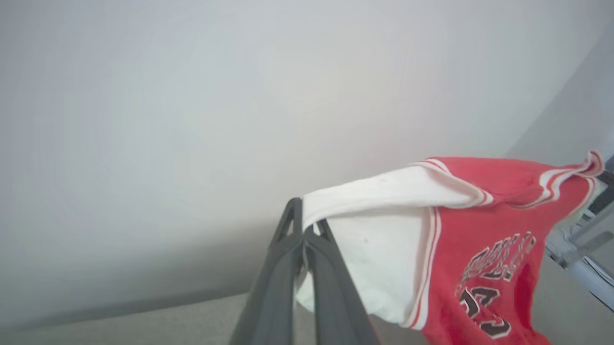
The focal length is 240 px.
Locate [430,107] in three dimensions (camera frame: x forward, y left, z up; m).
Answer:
(0.359, -0.190, 0.092)

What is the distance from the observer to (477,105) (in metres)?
0.382

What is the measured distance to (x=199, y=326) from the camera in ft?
0.810

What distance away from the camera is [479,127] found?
40.6 cm

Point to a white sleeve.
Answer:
(373, 258)

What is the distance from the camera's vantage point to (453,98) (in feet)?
1.186

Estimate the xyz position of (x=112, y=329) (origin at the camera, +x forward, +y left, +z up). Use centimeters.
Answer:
(22.2, 18.9, -16.0)

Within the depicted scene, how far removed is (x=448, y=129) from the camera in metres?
0.390

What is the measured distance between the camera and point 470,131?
15.91 inches

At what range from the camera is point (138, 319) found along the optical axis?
0.239 metres

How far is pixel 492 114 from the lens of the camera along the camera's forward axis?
0.403 metres
